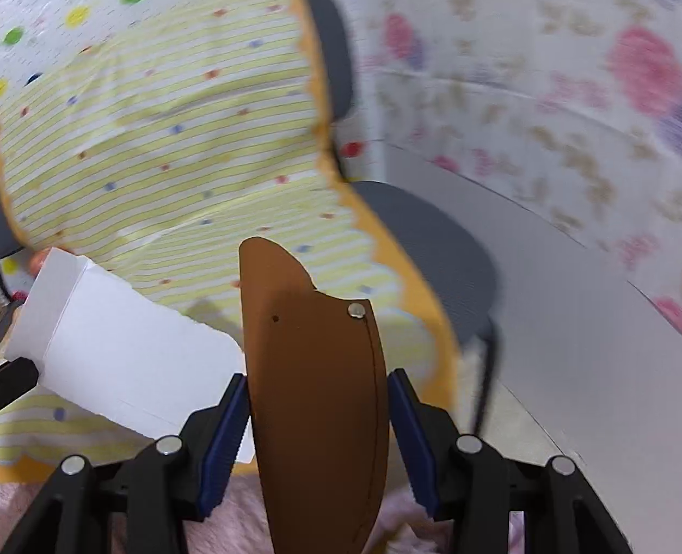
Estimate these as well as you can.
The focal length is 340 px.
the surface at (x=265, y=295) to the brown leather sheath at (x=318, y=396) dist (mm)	44
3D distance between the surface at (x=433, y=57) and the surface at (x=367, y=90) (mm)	245
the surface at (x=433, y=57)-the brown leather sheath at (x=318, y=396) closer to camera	brown leather sheath at (x=318, y=396)
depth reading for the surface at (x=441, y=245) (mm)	323
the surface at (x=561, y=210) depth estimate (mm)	419
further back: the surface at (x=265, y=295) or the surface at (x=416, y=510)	surface at (x=416, y=510)
